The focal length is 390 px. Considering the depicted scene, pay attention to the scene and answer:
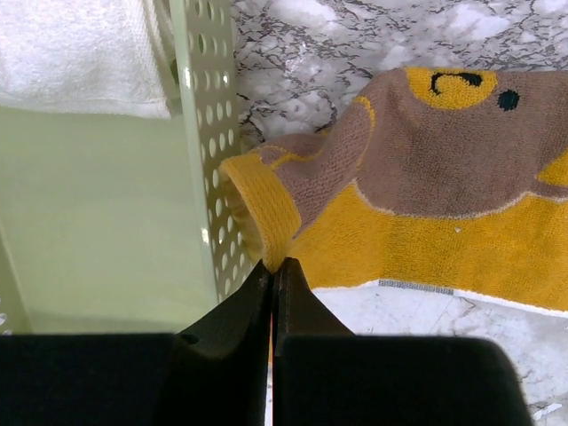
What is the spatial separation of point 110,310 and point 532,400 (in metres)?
0.312

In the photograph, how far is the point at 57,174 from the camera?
26.3cm

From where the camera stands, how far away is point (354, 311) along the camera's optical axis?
25.9cm

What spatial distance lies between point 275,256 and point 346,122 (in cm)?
7.5

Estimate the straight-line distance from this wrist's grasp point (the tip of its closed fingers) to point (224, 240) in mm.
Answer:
58

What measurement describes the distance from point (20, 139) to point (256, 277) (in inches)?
8.94

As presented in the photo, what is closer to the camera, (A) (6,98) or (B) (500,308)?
(A) (6,98)

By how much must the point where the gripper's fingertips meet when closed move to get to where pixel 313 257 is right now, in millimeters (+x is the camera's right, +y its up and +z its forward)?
(20, -5, 70)

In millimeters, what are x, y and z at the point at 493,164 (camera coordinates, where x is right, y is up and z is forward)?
(111, 26, 200)

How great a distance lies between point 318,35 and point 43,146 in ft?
0.629

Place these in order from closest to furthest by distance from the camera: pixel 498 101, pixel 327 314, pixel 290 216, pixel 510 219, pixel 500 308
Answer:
1. pixel 327 314
2. pixel 290 216
3. pixel 498 101
4. pixel 510 219
5. pixel 500 308

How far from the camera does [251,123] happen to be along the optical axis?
8.99 inches

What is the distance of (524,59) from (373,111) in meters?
0.086

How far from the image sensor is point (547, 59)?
0.188 metres

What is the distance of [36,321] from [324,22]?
0.310 metres

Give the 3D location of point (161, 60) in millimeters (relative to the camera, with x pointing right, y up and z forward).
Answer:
(-54, 68, 174)

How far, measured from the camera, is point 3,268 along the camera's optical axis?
29.0cm

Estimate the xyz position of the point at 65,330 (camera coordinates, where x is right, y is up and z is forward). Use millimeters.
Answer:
(-176, -95, 311)

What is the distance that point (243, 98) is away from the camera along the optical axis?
22.4 cm

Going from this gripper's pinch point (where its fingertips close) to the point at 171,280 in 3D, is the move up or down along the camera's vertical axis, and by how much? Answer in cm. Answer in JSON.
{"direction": "down", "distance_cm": 2.8}

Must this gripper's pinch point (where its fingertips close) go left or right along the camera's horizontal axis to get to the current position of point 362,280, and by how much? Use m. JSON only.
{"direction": "right", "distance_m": 0.052}

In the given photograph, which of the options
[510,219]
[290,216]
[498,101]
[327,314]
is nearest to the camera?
[327,314]

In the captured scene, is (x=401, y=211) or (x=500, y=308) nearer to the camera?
(x=401, y=211)

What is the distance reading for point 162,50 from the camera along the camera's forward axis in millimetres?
170

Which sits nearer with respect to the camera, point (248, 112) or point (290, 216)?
point (290, 216)

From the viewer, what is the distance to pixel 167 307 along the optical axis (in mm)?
285

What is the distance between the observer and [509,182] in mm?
202
